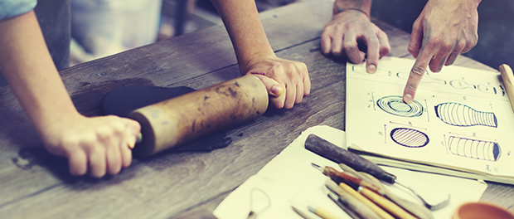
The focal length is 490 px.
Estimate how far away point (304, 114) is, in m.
0.75
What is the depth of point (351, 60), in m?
0.91
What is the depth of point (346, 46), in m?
0.90
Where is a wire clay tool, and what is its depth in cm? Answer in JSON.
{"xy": [358, 164], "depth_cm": 62.6}
